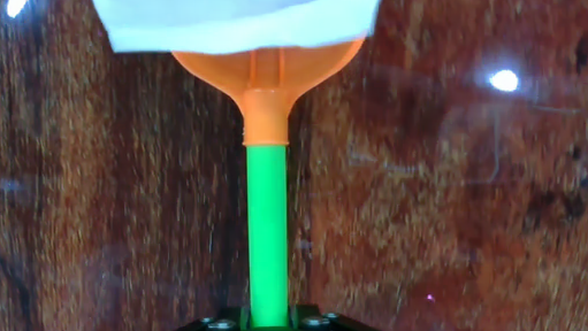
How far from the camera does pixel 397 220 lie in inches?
12.46

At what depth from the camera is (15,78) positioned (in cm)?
30.6

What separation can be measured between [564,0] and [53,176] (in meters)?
0.309

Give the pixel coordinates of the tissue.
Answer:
(239, 1)

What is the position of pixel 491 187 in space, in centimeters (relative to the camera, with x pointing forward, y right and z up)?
(30.9, 11.5, -1.3)

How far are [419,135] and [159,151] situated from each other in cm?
15.4

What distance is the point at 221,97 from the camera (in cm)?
30.3

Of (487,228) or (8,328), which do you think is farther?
(8,328)

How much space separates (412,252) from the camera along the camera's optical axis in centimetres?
32.0

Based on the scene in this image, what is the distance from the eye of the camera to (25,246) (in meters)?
0.331

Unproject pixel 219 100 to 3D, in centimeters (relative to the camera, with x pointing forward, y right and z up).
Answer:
(30.4, -4.4, 3.8)

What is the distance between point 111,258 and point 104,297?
29 mm

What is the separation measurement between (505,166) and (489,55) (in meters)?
0.064

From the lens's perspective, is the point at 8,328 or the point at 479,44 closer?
the point at 479,44

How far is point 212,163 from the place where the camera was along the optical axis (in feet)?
1.027

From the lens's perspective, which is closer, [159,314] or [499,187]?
[499,187]

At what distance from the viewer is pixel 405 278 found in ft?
1.063

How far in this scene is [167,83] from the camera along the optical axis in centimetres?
30.3

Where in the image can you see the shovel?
(268,198)
